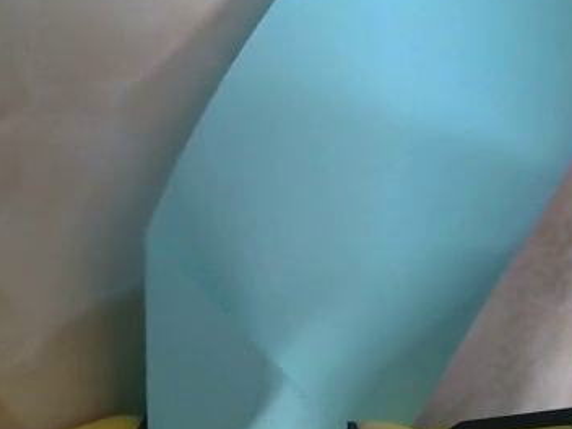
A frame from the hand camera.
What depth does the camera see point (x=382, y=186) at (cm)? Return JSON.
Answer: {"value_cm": 12.6}
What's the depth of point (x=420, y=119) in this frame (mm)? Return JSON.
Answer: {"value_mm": 130}
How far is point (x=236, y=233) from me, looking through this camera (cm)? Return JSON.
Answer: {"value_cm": 10.2}
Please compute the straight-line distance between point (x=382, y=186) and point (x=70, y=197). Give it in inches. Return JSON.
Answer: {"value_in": 2.6}
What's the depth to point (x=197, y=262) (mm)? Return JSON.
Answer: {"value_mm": 97}
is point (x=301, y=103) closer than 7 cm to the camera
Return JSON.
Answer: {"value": false}
